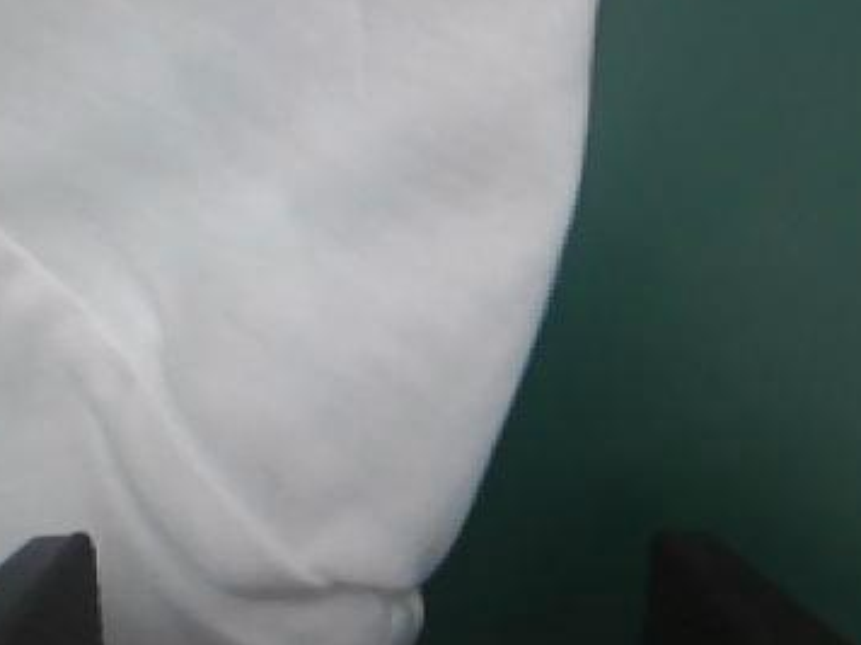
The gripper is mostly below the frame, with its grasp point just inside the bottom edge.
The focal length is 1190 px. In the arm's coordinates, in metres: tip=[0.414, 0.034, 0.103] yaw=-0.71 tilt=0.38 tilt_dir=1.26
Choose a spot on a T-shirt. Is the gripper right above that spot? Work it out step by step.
T-shirt: pixel (66, 146)
Where the gripper would land: (380, 585)
Error right in the picture ≈ -0.041 m
Error up in the picture ≈ 0.051 m
Picture right, in the arm's axes = (cos(yaw), sin(yaw)) = (cos(-0.71), sin(-0.71)) = (0.758, -0.652)
Picture up, in the arm's axes = (-sin(yaw), cos(yaw)) = (0.652, 0.758)
Move = error right × picture right + error up × picture up = -0.041 × (0.758, -0.652) + 0.051 × (0.652, 0.758) = (0.002, 0.065) m
Goal = tip + move = (0.414, 0.034) + (0.002, 0.065) = (0.416, 0.099) m
Distance to move = √(0.002² + 0.065²) = 0.065 m
Lined up (within 0.02 m)? 0.065 ≥ 0.02, so no
